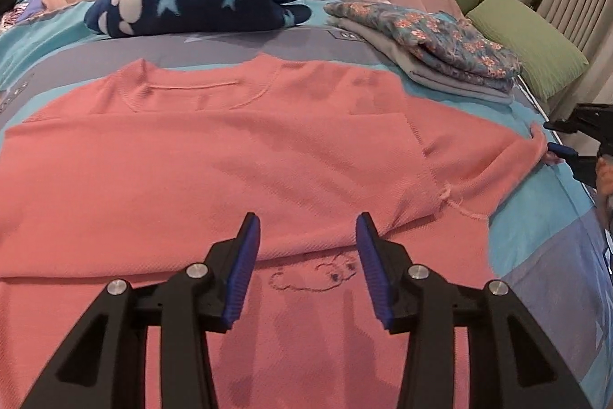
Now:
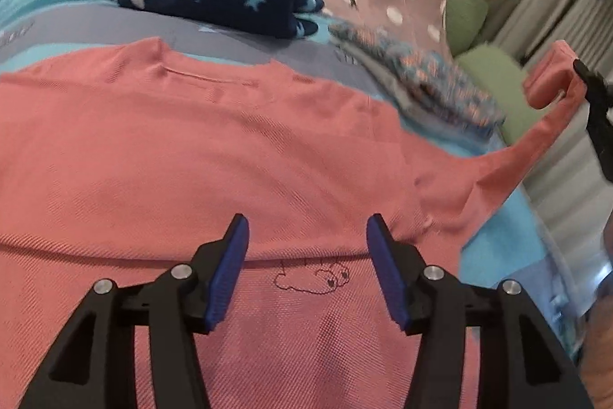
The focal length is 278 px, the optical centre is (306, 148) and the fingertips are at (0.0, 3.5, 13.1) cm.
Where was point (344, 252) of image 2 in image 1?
[347, 241]
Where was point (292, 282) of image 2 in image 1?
[290, 281]
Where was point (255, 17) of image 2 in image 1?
[236, 16]
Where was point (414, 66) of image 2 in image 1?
[408, 26]
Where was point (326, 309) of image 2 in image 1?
[331, 305]
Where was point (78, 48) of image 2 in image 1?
[72, 87]
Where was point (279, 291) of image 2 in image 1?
[276, 291]
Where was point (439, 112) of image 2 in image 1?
[447, 69]
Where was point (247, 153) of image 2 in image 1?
[239, 153]
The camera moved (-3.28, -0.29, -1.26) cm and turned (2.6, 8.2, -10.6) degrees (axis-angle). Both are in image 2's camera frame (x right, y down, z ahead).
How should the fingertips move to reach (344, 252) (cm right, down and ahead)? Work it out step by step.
Same point in image 1: (347, 241)
Lens distortion: small
Without the rotation = (347, 241) rotated by (-2.6, -8.2, 10.6) degrees = (288, 257)
Shift in x = 288 - 344 = -56 px
Pixels from centre = 288 - 306 = -18 px
Depth = (focal length * move right - pixels from centre * move ahead) / shift = (278 * (-3.28) - (-18) * (-1.26)) / (-56) = (-911.84 - 22.68) / (-56) = -934.52 / (-56) = 16.7 cm
Right of the camera ≈ 2.4 cm
Down from the camera ≈ 6.6 cm
Offset = (right, down, depth) - fingertips = (2.4, 6.6, 16.7) - (0.0, 3.5, 13.1) = (2.4, 3.1, 3.6) cm
Between the fingers? no
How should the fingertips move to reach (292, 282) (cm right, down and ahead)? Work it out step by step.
Same point in image 1: (290, 281)
Lens distortion: small
Without the rotation = (290, 281) rotated by (-2.6, -8.2, 10.6) degrees = (222, 291)
Shift in x = 222 - 292 = -70 px
Pixels from centre = 222 - 306 = -84 px
Depth = (focal length * move right - pixels from centre * move ahead) / shift = (278 * (-3.28) - (-84) * (-1.26)) / (-70) = (-911.84 - 105.84) / (-70) = -1017.68 / (-70) = 14.5 cm
Right of the camera ≈ -0.8 cm
Down from the camera ≈ 7.6 cm
Offset = (right, down, depth) - fingertips = (-0.8, 7.6, 14.5) - (0.0, 3.5, 13.1) = (-0.8, 4.1, 1.4) cm
Between the fingers? no
